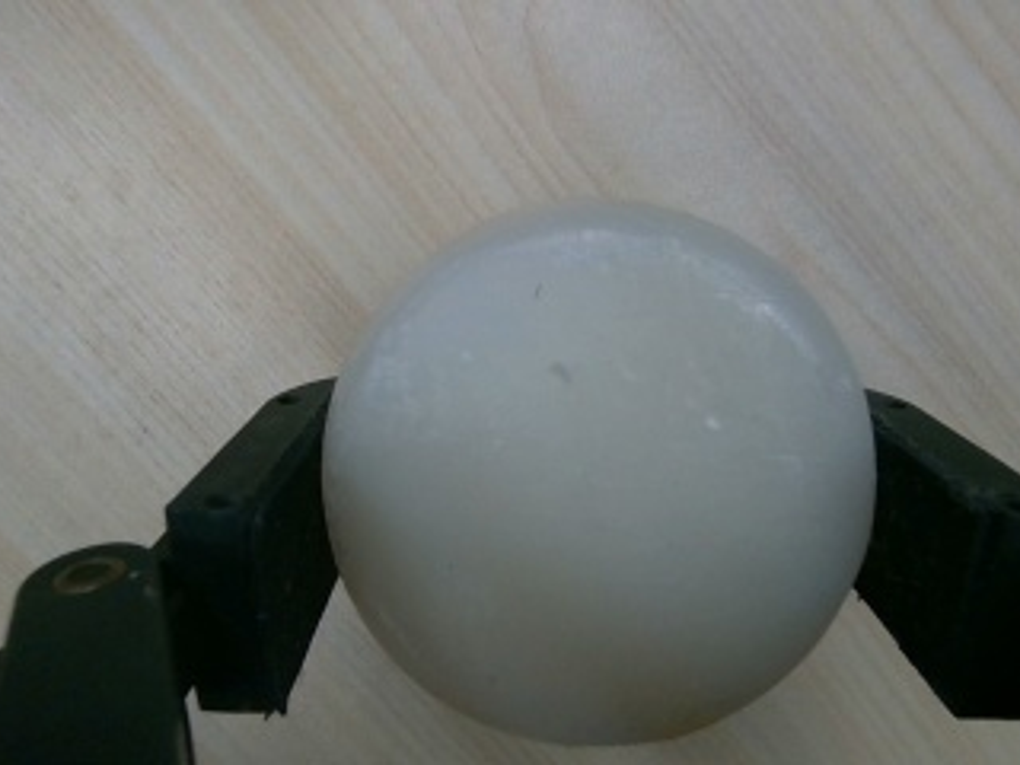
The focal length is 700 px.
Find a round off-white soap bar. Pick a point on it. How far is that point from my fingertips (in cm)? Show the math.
Where the fingertips would meet: pixel (576, 422), depth ≈ 11.2 cm
Round off-white soap bar: pixel (600, 451), depth ≈ 7.2 cm
Forward = object depth - fingertip depth = 7.2 - 11.2 = -4.0 cm
Right of the fingertips ≈ -0.1 cm
Down from the fingertips ≈ 0.1 cm
Distance = √(forward² + right² + down²) = √((-4.0)² + (-0.1)² + 0.1²) = 4.0 cm
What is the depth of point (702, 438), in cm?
7.3
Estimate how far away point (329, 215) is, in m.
0.13
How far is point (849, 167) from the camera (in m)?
0.13
